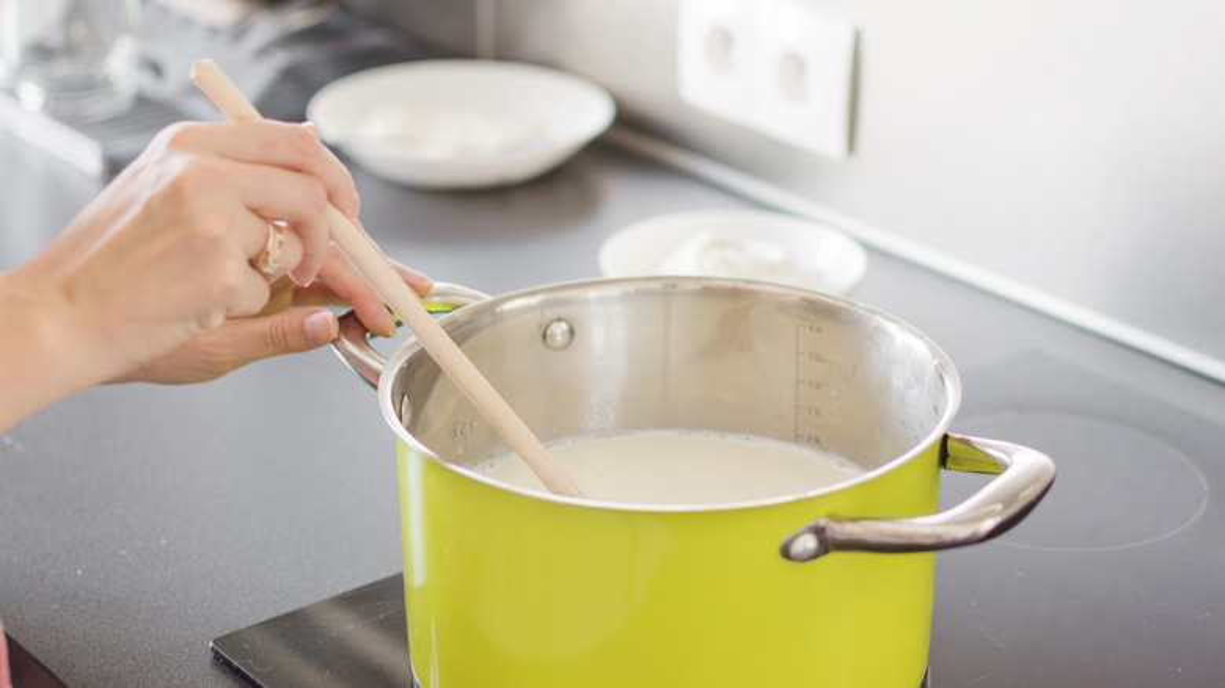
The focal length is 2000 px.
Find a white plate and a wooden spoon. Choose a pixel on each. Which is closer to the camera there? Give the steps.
White plate: at (460, 120), depth ~ 128.9 cm
Wooden spoon: at (405, 305), depth ~ 72.9 cm
Compare the depths: 72.9 < 128.9
Closer: wooden spoon
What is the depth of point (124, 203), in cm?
71.9
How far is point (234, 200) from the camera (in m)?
0.713
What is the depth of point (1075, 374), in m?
1.017
